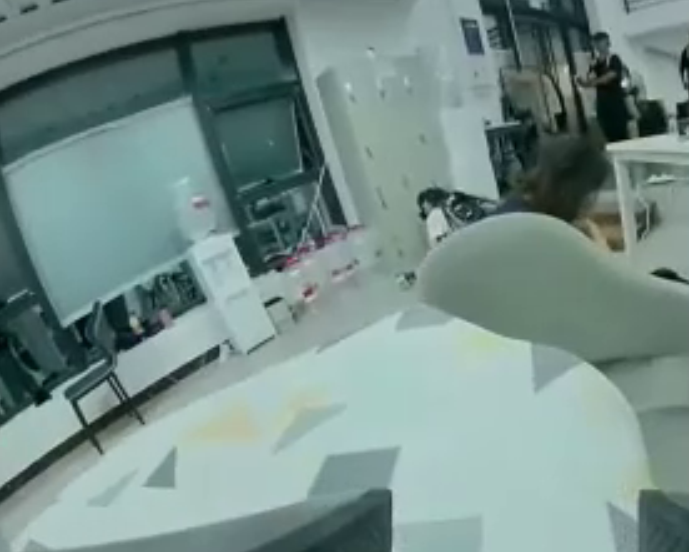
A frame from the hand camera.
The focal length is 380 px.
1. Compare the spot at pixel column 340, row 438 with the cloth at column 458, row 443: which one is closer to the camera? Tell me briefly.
Closer: the cloth at column 458, row 443
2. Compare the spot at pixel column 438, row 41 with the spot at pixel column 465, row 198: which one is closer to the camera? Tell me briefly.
Closer: the spot at pixel column 465, row 198
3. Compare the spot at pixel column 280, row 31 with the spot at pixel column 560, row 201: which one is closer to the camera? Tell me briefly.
Closer: the spot at pixel column 560, row 201
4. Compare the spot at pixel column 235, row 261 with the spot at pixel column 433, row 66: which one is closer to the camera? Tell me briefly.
Closer: the spot at pixel column 235, row 261
